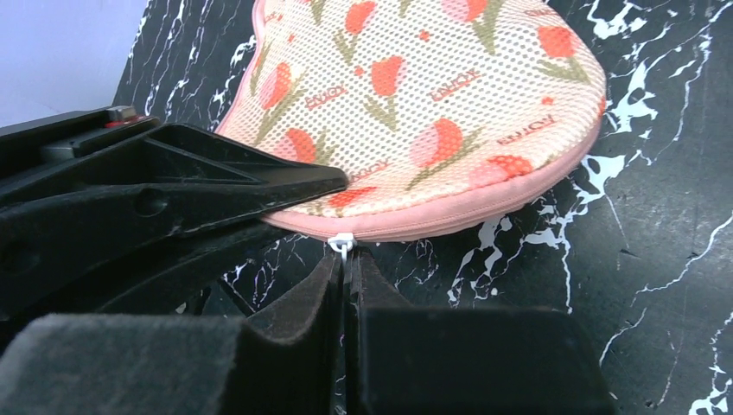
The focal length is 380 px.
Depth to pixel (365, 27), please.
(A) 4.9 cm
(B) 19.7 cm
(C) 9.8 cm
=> B
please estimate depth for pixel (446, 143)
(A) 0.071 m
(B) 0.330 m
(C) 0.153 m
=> C
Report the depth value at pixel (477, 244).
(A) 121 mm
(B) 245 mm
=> B
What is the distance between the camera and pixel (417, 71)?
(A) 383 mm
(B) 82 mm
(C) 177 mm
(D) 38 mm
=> C
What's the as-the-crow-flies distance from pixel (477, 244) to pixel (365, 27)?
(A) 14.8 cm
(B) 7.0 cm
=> A
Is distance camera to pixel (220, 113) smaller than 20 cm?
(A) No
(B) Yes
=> A
